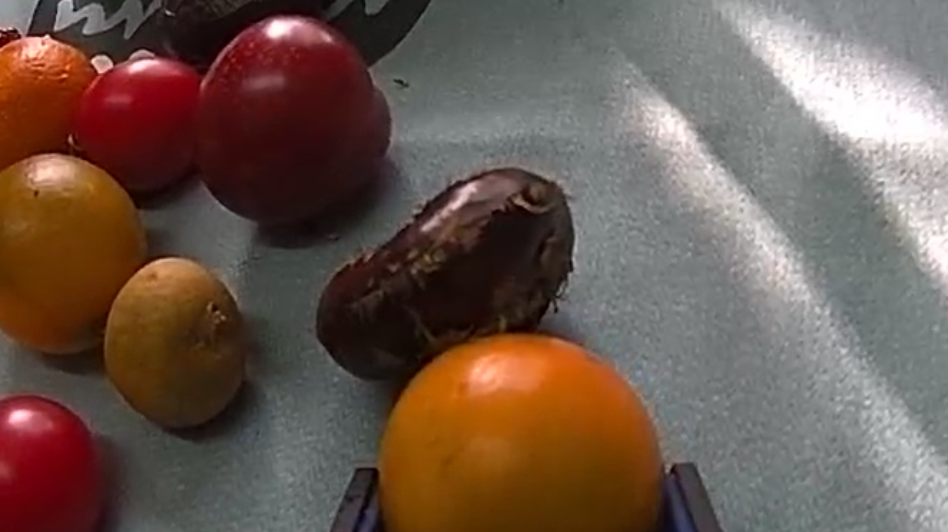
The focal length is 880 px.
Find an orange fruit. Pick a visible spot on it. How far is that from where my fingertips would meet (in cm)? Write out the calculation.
Where the fingertips would meet: pixel (532, 511), depth ≈ 12.9 cm
Orange fruit: pixel (521, 491), depth ≈ 10.0 cm
Forward = object depth - fingertip depth = 10.0 - 12.9 = -2.9 cm
Right of the fingertips ≈ -0.1 cm
Down from the fingertips ≈ -1.1 cm
Straight-line distance = √(forward² + right² + down²) = √((-2.9)² + (-0.1)² + (-1.1)²) = 3.1 cm
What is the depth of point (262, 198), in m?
0.161
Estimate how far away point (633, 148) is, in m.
0.168
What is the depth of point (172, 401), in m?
0.139
